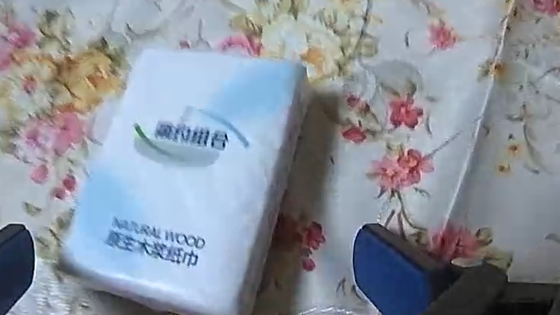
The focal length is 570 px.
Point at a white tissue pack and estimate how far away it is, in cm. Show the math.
Position in the image: (180, 195)
Endpoints: (150, 306), (217, 53)
Apparent size = sqrt((217 - 150)**2 + (306 - 53)**2) = 262 px
True size ~ 7.0 cm
Distance = focal length * true size / apparent size = 570 * 7.0 / 262 = 15.2 cm
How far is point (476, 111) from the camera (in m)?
0.16
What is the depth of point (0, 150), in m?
0.19
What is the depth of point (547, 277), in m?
0.13
